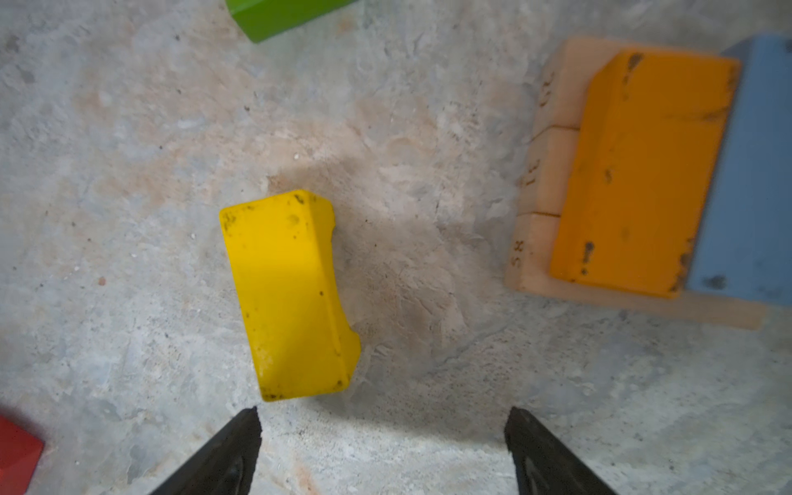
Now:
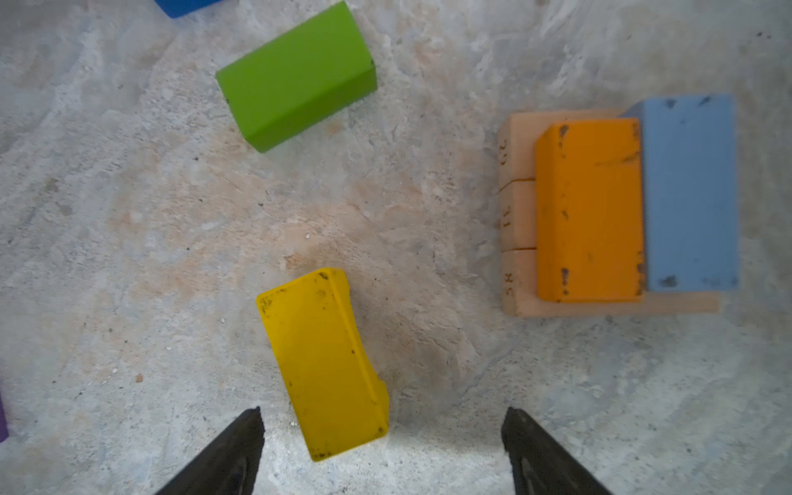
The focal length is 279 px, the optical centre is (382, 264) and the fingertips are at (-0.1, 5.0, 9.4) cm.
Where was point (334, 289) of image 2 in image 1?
[309, 217]
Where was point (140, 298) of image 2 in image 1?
[105, 194]
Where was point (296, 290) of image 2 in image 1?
[265, 211]
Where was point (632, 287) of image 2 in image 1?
[667, 280]
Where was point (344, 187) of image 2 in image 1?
[346, 103]
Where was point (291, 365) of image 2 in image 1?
[251, 294]
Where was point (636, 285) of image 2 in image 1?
[672, 279]
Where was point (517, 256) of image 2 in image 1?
[535, 221]
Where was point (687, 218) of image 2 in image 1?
[763, 207]
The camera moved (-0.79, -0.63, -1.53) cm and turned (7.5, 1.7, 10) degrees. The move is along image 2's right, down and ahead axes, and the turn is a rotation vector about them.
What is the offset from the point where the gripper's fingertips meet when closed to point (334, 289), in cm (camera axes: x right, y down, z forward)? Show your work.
In image 1: (309, 217)
Lens distortion: small
Without the rotation = (309, 217) rotated by (-7.5, -1.7, -10) degrees = (297, 268)
Disparity in x = 297 - 334 = -37 px
Pixels from centre = 297 - 382 = -85 px
Depth = (focal length * move right - pixels from centre * move ahead) / disparity = (279 * (-0.79) - (-85) * (-1.53)) / (-37) = (-220.41 - 130.05) / (-37) = -350.46 / (-37) = 9.5 cm
Right of the camera = (x - centre x) * depth / focal length = (334 - 382) * 9.5 / 279 = -1.6 cm
Down from the camera = (y - centre y) * depth / focal length = (289 - 264) * 9.5 / 279 = 0.9 cm
Offset = (right, down, depth) - fingertips = (-1.6, 0.9, 9.5) - (-0.1, 5.0, 9.4) = (-1.5, -4.1, 0.1) cm
Is that point where the fingertips would close? no
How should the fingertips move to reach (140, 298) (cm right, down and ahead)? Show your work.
In image 1: (105, 194)
Lens distortion: small
Without the rotation = (105, 194) rotated by (-7.5, -1.7, -10) degrees = (87, 280)
Disparity in x = 87 - 140 = -53 px
Pixels from centre = 87 - 382 = -295 px
Depth = (focal length * move right - pixels from centre * move ahead) / disparity = (279 * (-0.79) - (-295) * (-1.53)) / (-53) = (-220.41 - 451.35) / (-53) = -671.76 / (-53) = 12.7 cm
Right of the camera ~ -11.1 cm
Down from the camera ~ 1.4 cm
Offset = (right, down, depth) - fingertips = (-11.1, 1.4, 12.7) - (-0.1, 5.0, 9.4) = (-11.0, -3.6, 3.3) cm
Is that point where the fingertips would close? no
